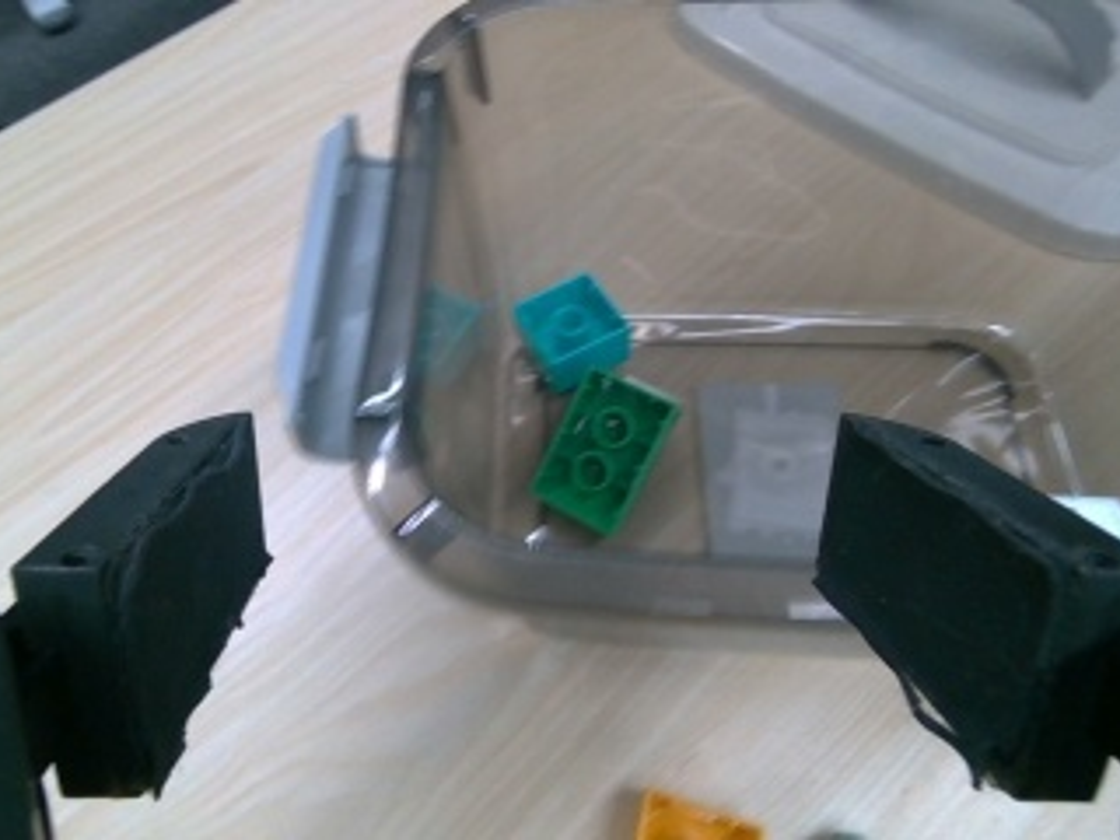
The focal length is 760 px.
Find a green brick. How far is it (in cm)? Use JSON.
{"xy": [621, 418], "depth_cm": 25.4}
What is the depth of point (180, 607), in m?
0.075
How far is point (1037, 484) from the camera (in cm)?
25.9
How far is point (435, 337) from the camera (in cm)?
16.7
